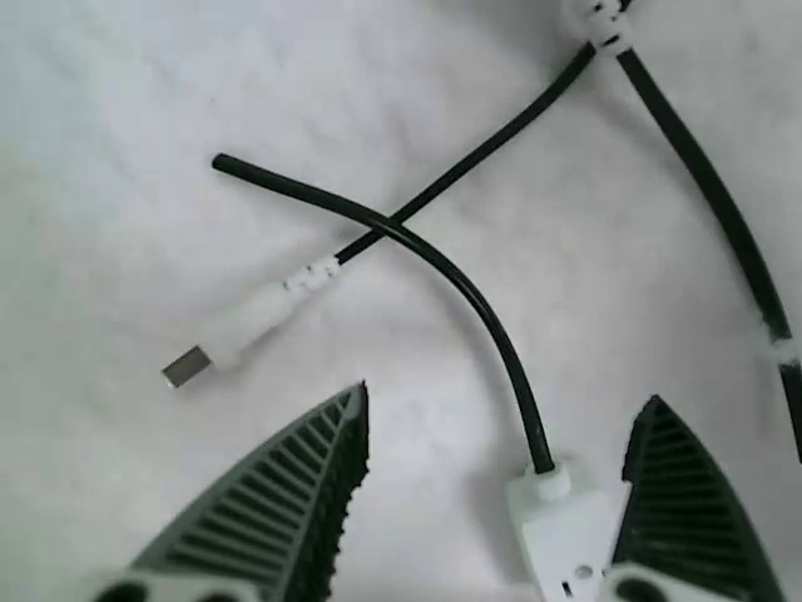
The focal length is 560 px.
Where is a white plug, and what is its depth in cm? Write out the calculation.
Position in the image: (232, 331)
Endpoints: (167, 379), (339, 265)
Size in pixels = √((339 - 167)² + (379 - 265)²) = 206 px
True size ≈ 5.2 cm
Distance from the camera = focal length · true size / size in pixels = 560 · 5.2 / 206 = 14.1 cm
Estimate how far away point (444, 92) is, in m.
0.138
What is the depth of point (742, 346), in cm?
15.9
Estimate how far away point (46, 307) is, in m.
0.159
